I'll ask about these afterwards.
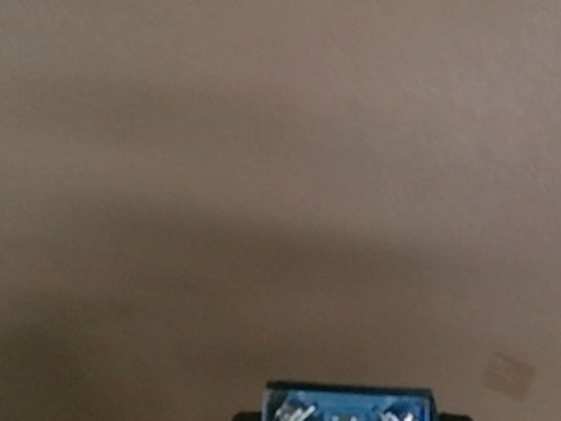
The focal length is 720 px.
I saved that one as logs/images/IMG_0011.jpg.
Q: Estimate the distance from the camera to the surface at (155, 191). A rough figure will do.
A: 0.48 m
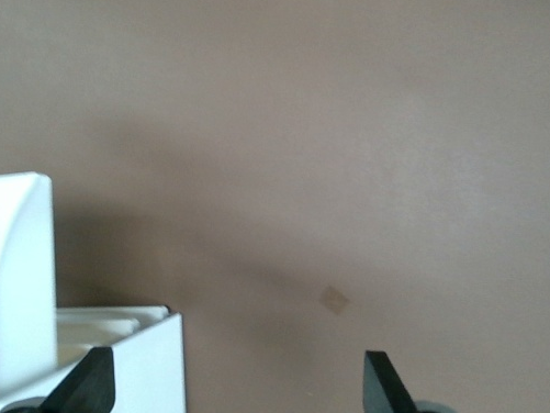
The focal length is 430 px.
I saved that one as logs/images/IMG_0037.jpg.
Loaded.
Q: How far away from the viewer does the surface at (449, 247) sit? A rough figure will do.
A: 0.47 m
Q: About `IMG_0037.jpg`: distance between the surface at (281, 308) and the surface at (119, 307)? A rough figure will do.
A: 0.22 m
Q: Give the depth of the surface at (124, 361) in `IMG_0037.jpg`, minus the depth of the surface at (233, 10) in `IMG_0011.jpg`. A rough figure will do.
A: -0.07 m
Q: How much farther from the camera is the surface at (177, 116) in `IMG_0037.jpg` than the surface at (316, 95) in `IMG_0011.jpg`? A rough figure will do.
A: 0.09 m
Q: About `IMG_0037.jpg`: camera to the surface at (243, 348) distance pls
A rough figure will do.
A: 0.52 m
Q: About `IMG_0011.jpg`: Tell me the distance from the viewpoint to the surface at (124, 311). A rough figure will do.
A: 0.49 m
